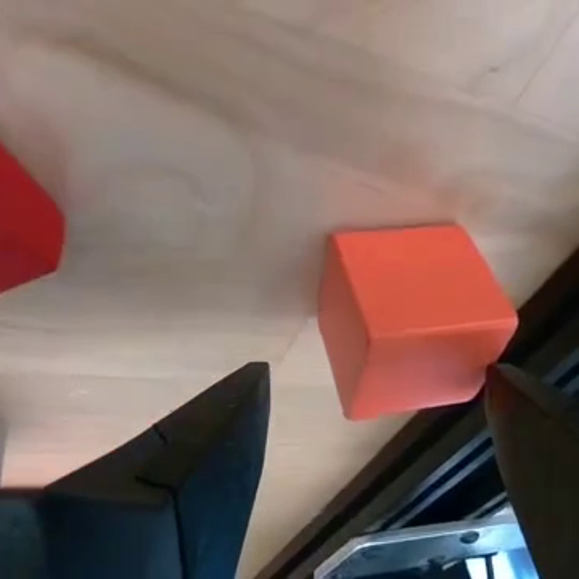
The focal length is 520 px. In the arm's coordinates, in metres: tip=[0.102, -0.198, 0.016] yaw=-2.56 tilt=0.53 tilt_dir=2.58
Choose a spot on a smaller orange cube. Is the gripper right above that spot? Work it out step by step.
Smaller orange cube: pixel (417, 312)
Where the gripper would land: (379, 382)
Offset right in the picture ≈ 0.006 m
Offset up in the picture ≈ 0.019 m
Picture right, in the arm's axes = (cos(yaw), sin(yaw)) = (cos(-2.56), sin(-2.56)) = (-0.836, -0.549)
Picture up, in the arm's axes = (-sin(yaw), cos(yaw)) = (0.549, -0.836)
Move = offset right × picture right + offset up × picture up = 0.006 × (-0.836, -0.549) + 0.019 × (0.549, -0.836) = (0.005, -0.019) m
New position = tip + move = (0.102, -0.198) + (0.005, -0.019) = (0.107, -0.217) m
Distance to move = √(0.005² + (-0.019)²) = 0.01965 m
Lined up (within 0.02 m)? 0.01965 < 0.02, so yes
